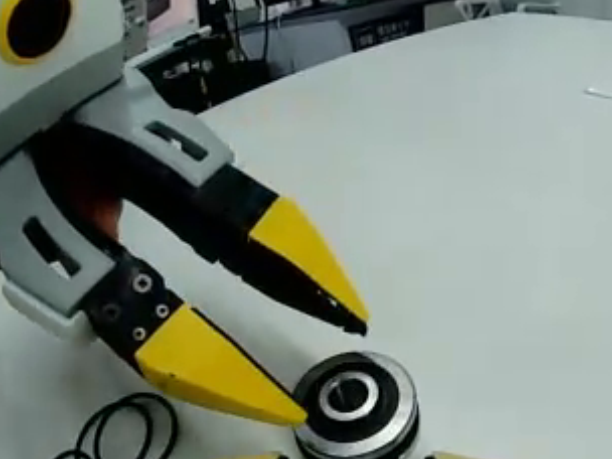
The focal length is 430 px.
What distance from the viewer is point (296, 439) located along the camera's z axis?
12.8 centimetres

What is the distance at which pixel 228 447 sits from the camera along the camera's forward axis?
0.142 meters

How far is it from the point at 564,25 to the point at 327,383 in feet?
2.889

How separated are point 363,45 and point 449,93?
72.50 inches

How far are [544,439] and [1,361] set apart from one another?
0.312 m

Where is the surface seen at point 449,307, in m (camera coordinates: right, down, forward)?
(0.061, 0.032, 0.171)

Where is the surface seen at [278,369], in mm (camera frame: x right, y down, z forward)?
(-12, 57, 169)

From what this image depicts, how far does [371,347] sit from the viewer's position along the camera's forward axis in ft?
0.541

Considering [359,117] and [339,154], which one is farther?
[359,117]

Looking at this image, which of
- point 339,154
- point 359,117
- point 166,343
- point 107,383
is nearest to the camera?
point 166,343

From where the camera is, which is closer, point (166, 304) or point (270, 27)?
point (166, 304)

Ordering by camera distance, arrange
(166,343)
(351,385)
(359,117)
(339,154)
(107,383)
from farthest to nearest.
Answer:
(359,117) > (339,154) > (107,383) > (351,385) > (166,343)

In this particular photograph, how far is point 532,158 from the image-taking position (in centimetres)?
25.7

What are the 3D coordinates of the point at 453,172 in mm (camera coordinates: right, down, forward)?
(96, -39, 267)

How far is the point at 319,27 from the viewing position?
2055 mm

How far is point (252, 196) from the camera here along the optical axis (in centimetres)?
13.7

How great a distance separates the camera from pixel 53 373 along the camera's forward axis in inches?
8.02

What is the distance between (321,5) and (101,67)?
8.232 ft

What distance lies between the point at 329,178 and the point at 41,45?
0.744 ft

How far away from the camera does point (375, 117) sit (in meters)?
0.391

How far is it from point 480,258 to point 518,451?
101mm

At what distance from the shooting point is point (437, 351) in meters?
0.154

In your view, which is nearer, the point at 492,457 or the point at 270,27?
the point at 492,457
